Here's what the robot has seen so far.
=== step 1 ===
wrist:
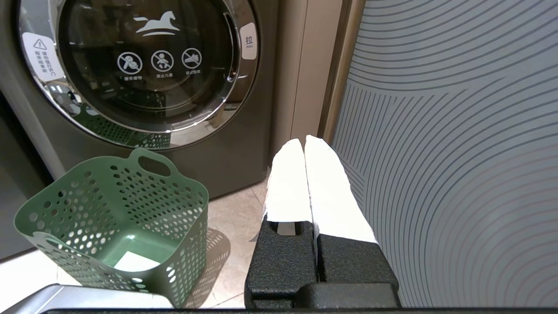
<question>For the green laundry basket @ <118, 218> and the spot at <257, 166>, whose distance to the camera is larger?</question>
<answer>spot at <257, 166></answer>
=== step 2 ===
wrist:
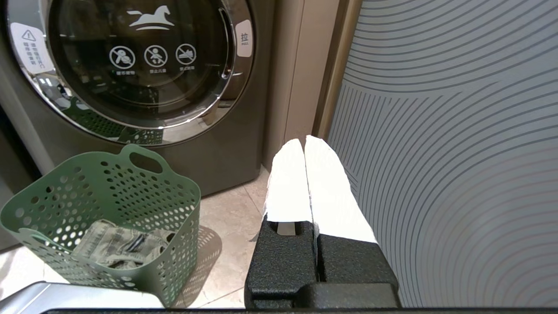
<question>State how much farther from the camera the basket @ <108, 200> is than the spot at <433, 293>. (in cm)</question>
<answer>35.9</answer>
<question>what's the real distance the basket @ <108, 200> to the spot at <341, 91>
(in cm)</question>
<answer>76.1</answer>
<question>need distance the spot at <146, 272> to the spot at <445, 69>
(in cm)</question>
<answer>65.8</answer>
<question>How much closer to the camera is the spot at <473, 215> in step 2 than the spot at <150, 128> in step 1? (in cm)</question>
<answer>38.0</answer>
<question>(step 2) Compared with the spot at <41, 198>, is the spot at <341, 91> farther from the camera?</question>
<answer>no</answer>
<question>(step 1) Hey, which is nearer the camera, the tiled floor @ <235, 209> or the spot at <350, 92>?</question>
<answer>spot at <350, 92></answer>
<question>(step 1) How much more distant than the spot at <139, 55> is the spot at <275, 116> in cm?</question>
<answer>36.9</answer>
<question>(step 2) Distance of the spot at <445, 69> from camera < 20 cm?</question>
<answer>no</answer>
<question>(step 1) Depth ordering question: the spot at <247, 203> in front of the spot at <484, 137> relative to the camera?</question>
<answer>no</answer>
